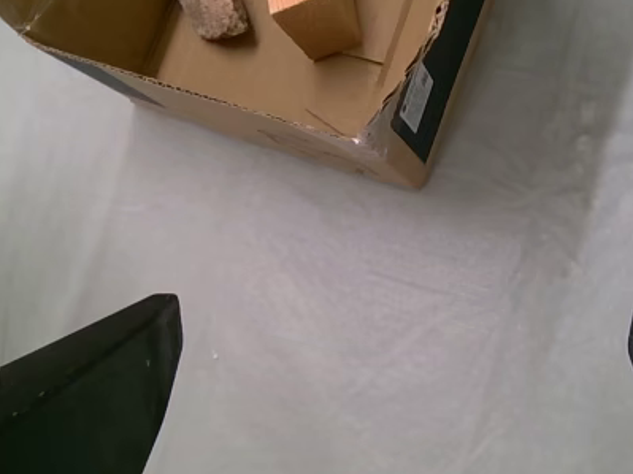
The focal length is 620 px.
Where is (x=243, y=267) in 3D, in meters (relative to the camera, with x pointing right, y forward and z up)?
(-0.046, 0.403, -0.019)

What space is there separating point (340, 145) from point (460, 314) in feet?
0.403

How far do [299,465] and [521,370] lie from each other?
0.461 ft

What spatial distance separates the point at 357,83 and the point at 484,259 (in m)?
0.139

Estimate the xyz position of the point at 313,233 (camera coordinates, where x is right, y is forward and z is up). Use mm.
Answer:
(-1, 388, 2)

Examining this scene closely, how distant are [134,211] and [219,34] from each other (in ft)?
0.454

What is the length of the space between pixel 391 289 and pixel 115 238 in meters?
0.207

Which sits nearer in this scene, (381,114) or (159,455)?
(381,114)

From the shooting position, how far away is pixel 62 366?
0.255ft

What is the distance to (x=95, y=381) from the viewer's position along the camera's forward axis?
80mm

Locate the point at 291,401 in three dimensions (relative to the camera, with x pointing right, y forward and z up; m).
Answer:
(-0.014, 0.375, -0.099)

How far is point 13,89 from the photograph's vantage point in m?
0.514

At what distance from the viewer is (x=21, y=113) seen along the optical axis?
506 mm

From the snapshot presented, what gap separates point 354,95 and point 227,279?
0.144 metres

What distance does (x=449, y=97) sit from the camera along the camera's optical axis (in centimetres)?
35.2

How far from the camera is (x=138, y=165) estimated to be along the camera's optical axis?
450mm

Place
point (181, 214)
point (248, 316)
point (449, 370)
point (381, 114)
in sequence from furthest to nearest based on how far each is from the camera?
point (181, 214)
point (248, 316)
point (449, 370)
point (381, 114)

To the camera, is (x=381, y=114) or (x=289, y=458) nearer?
(x=381, y=114)

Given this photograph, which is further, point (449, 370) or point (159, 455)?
point (159, 455)

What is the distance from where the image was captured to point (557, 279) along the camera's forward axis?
327 millimetres

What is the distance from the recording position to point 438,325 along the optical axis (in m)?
0.348

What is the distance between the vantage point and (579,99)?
0.338m

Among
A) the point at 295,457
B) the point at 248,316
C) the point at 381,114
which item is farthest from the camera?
the point at 248,316
